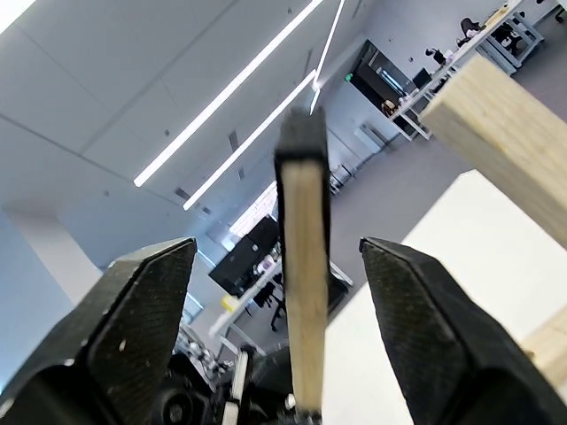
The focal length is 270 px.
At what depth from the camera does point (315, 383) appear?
0.124m

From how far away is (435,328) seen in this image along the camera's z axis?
5.8 cm

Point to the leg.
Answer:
(306, 293)

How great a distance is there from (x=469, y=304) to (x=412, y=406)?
3.1cm

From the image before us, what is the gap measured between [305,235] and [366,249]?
21mm

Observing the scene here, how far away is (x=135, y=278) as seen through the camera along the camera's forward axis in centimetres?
6.3

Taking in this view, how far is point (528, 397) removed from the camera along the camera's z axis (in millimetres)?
47

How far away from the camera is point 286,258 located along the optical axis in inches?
3.87

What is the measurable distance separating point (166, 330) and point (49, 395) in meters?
0.030

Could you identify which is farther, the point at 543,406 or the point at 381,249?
the point at 381,249

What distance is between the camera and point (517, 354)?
2.05 inches

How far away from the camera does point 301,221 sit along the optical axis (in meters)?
0.091

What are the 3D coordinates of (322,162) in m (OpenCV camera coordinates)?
(0.013, -0.021, 0.086)

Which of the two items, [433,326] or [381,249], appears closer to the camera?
[433,326]

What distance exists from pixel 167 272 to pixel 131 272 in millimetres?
13

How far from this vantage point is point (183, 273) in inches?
3.47

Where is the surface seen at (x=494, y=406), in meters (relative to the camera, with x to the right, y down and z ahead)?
(0.041, 0.034, 0.051)

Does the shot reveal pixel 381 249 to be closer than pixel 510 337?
No
